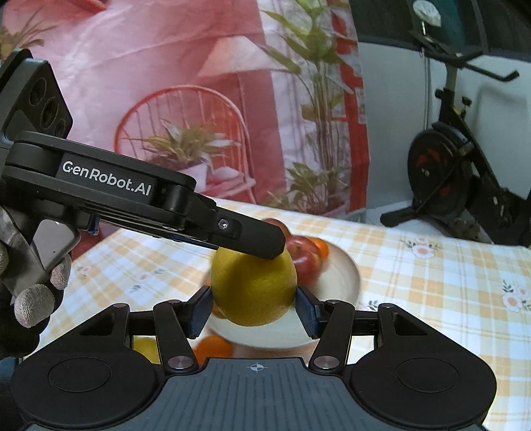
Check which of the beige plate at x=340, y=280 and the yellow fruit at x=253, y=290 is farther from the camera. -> beige plate
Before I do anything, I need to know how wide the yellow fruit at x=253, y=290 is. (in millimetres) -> 45
